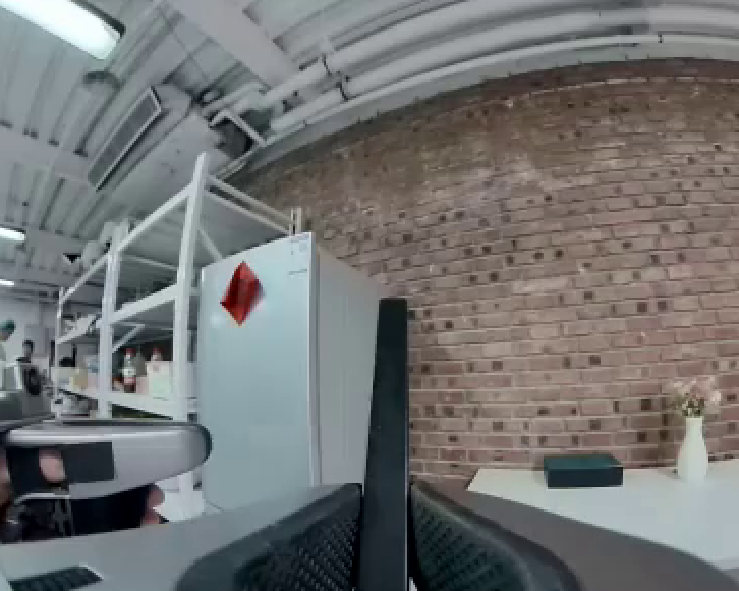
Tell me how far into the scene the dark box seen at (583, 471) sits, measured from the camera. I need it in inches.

About 29.8 in.

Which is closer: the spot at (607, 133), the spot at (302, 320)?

The spot at (302, 320).

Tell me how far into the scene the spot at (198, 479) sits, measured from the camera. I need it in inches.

About 38.3 in.

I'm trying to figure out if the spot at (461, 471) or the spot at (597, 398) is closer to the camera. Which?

The spot at (597, 398).

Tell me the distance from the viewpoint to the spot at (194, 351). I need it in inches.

About 46.6 in.

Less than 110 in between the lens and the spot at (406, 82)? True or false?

True.

